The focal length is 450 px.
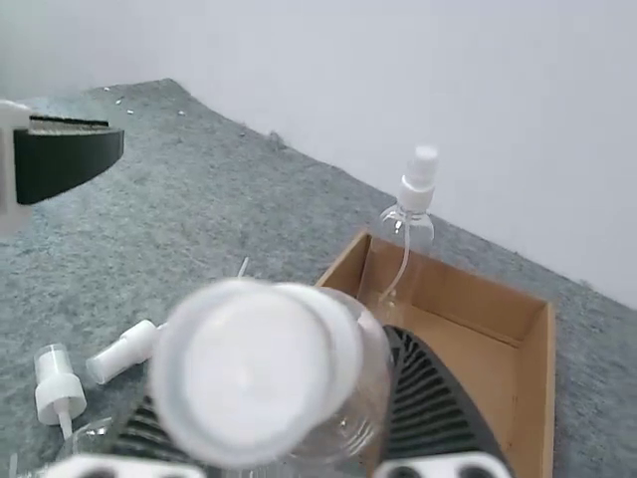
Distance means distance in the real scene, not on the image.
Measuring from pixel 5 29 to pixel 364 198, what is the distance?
97.2 centimetres

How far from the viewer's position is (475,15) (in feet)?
1.396

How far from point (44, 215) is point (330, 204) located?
0.278 metres

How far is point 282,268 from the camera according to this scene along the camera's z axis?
39.5 cm

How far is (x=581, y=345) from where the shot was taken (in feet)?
1.247

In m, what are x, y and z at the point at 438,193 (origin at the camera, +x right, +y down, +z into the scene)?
(0.127, -0.053, 0.517)

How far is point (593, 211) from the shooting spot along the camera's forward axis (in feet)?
1.412

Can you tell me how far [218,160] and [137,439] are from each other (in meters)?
0.501

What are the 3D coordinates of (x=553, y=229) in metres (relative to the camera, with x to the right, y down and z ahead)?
(0.230, -0.011, 0.458)

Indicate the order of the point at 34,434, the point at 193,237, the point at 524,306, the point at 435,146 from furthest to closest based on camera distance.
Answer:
the point at 435,146 → the point at 193,237 → the point at 524,306 → the point at 34,434

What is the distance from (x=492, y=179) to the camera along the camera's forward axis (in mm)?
476

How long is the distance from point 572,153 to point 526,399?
248mm

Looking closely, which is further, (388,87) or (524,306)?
(388,87)

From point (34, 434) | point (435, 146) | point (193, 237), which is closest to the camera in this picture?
point (34, 434)

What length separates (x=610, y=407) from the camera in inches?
12.92

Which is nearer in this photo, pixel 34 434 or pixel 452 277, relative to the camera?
pixel 34 434

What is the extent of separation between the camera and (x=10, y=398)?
0.839ft

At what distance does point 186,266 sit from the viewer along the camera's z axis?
0.376 metres

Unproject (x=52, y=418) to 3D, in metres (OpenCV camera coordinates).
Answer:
(-0.149, 0.097, 0.243)

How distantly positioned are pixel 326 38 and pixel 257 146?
16.5cm

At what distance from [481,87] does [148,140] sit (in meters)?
0.393

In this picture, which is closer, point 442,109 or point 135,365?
point 135,365

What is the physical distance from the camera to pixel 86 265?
1.173 ft
